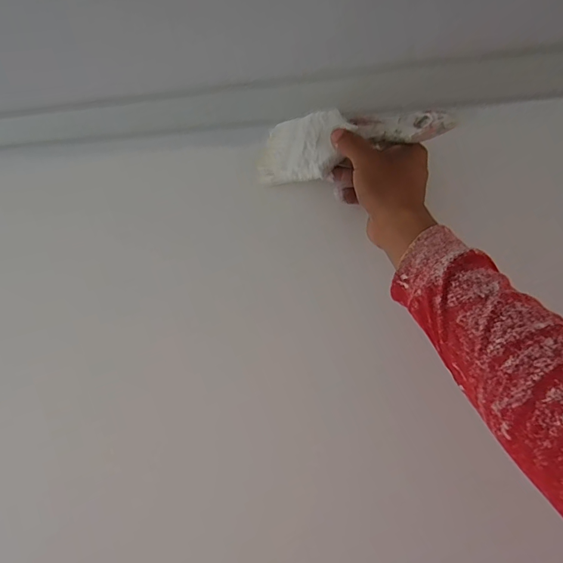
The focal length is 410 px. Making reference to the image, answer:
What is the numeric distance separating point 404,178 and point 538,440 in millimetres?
224

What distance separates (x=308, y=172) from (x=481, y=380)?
0.855 feet

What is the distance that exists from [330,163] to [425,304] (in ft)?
0.599

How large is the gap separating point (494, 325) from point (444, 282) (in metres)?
0.046

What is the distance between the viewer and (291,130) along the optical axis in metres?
0.458

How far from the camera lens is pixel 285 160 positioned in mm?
443

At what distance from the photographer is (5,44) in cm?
152.2

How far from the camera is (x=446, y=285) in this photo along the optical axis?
11.54 inches

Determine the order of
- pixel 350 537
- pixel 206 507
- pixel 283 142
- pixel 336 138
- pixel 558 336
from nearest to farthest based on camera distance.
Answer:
1. pixel 558 336
2. pixel 336 138
3. pixel 283 142
4. pixel 350 537
5. pixel 206 507

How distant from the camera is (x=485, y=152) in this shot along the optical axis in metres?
0.444

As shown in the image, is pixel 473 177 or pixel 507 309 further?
pixel 473 177

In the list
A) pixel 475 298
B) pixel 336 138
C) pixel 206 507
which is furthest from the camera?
pixel 206 507

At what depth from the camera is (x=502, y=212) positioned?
0.442 metres

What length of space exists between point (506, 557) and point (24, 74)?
2024 millimetres

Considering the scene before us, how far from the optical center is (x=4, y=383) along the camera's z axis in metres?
0.772

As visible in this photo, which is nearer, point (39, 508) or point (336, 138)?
point (336, 138)

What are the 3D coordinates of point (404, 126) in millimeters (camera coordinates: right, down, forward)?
(111, -139, 367)

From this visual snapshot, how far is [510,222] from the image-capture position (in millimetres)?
435

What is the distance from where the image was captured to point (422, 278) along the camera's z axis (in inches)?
12.20

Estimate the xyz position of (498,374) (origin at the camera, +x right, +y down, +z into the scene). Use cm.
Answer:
(13.4, 5.7, 25.2)

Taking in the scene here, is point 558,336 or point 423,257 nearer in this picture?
point 558,336

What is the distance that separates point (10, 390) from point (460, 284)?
0.826 meters

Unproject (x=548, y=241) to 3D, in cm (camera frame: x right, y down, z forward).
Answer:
(25.9, -3.8, 39.6)
